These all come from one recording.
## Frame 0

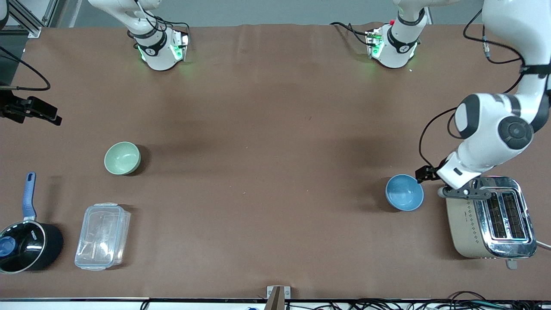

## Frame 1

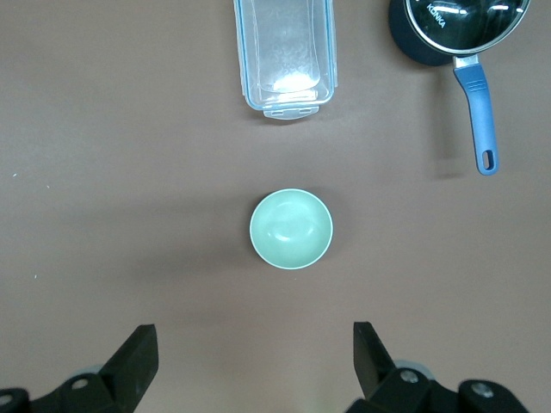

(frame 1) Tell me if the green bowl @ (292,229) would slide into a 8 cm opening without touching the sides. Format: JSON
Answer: {"estimate": false}
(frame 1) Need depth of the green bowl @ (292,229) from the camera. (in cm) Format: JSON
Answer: {"estimate_cm": 59.3}
